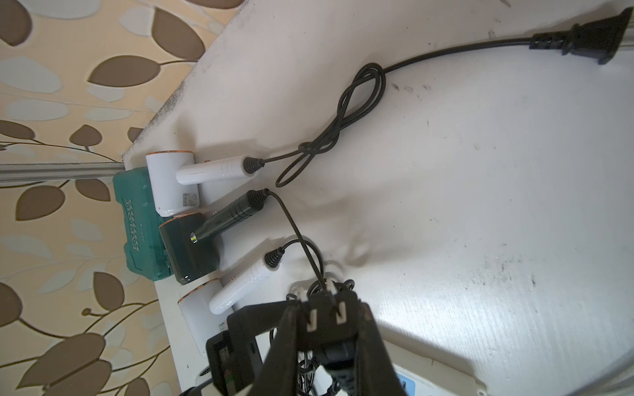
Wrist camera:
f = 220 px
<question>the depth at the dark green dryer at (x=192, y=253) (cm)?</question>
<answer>About 39.6 centimetres.</answer>
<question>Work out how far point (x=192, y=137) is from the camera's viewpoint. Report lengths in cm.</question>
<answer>About 43.2 centimetres.</answer>
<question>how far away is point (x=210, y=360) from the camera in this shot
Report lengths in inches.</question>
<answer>About 7.2 inches.</answer>
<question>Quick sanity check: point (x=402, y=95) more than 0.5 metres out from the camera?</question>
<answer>No.</answer>
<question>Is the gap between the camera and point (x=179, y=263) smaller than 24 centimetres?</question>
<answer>No.</answer>
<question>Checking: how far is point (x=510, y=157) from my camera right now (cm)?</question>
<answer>About 18.7 centimetres.</answer>
